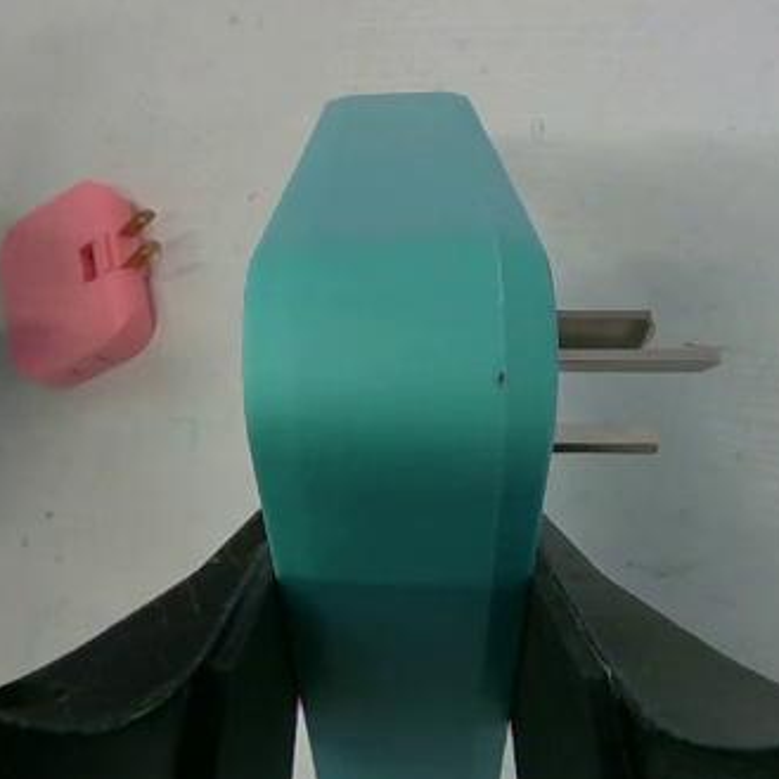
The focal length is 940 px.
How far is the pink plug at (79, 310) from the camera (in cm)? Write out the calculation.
Physical size ~ 7.0 cm
Edge pixels: (79, 185), (79, 382)
Size in pixels = 382 - 185 = 197 px
Depth = focal length * physical size / size in pixels = 940 * 7.0 / 197 = 33.4 cm
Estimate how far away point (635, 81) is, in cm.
25.9
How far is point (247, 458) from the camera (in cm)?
29.6
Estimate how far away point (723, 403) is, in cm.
23.4
